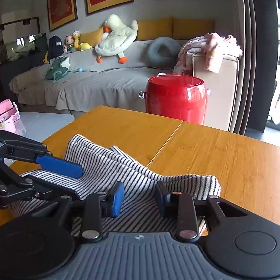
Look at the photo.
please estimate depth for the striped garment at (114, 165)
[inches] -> 7.2
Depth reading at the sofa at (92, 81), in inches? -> 47.8
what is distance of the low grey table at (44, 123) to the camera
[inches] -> 29.5
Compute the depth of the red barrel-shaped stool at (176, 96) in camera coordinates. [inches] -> 22.2
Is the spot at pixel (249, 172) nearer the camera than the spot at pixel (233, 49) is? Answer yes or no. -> Yes
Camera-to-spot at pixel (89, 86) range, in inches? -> 46.6
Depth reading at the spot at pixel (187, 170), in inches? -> 9.7
